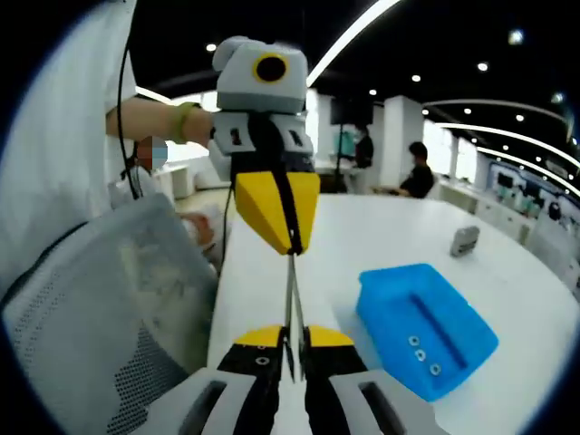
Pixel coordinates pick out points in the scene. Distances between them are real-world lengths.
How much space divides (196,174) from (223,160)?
14.887ft

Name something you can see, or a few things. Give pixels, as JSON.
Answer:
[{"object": "mesh chair", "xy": [119, 300]}]

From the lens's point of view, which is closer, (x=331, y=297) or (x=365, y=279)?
(x=365, y=279)

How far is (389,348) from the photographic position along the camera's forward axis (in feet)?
0.47

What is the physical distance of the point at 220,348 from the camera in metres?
0.17

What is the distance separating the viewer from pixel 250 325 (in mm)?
200

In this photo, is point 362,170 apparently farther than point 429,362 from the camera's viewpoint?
Yes

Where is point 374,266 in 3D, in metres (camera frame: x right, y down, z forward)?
(0.145, 0.062, 0.316)

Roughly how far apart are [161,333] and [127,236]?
0.372 ft

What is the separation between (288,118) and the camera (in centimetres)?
14.7

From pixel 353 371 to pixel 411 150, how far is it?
6.863 feet

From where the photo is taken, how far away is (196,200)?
337.7cm

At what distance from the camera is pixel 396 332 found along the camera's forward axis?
13.5 cm

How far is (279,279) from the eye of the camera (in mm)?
282

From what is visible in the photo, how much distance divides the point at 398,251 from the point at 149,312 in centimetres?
43.8

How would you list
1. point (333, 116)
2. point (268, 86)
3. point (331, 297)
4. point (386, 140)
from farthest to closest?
point (386, 140) > point (333, 116) > point (331, 297) > point (268, 86)

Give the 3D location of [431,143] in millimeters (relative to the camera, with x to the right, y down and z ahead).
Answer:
(3787, -2418, 3810)

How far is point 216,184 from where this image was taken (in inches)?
159.82
